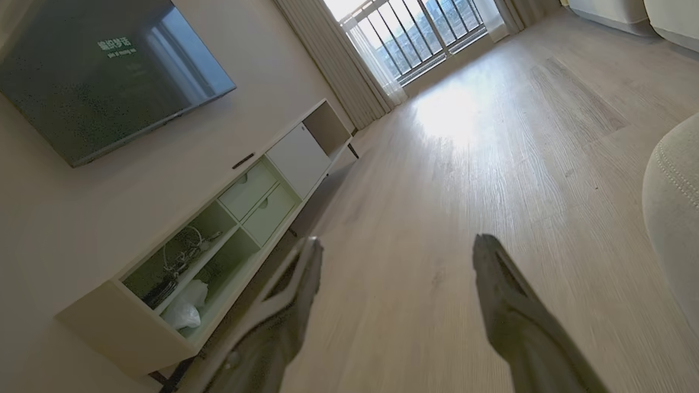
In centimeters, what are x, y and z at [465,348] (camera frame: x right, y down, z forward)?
(24.6, 32.5, 79.0)

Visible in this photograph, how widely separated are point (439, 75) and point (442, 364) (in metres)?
3.19

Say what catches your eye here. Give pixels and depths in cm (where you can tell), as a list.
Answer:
- low white cabinet (212,240): 161.4 cm
- dark television (73,65): 165.9 cm
- railed balcony window (401,11)

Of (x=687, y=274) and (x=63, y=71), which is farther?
(x=63, y=71)

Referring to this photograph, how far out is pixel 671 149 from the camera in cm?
36.3

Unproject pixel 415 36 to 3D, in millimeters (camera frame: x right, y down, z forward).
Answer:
(633, -1533, 3547)

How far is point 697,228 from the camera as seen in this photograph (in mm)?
295

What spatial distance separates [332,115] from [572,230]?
6.737ft

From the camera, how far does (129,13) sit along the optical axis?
6.617 feet

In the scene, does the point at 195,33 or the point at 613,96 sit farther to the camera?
the point at 195,33

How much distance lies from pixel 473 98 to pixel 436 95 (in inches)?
29.26

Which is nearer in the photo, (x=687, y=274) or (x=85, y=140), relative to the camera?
(x=687, y=274)

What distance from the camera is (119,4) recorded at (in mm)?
1992

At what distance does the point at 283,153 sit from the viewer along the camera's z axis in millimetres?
2045

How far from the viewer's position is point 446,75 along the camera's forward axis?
348.0cm

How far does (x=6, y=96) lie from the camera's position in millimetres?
1414

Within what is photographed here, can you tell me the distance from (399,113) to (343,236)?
6.120 feet

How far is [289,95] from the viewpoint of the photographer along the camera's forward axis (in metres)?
3.08
